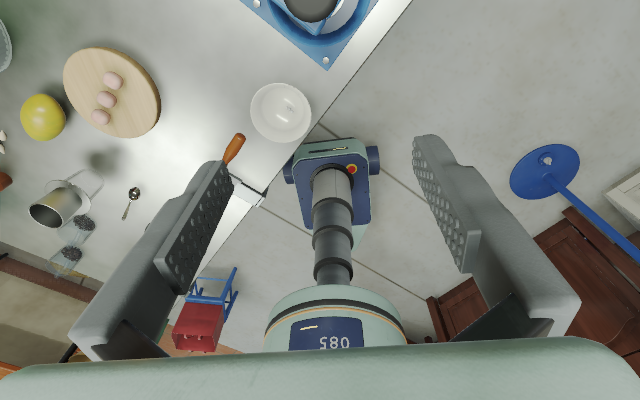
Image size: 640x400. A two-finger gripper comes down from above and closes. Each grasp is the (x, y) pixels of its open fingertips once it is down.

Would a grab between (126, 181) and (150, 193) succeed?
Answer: No

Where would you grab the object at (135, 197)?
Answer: [[121, 183], [149, 201]]

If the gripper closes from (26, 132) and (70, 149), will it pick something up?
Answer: No

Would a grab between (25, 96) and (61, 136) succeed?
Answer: Yes

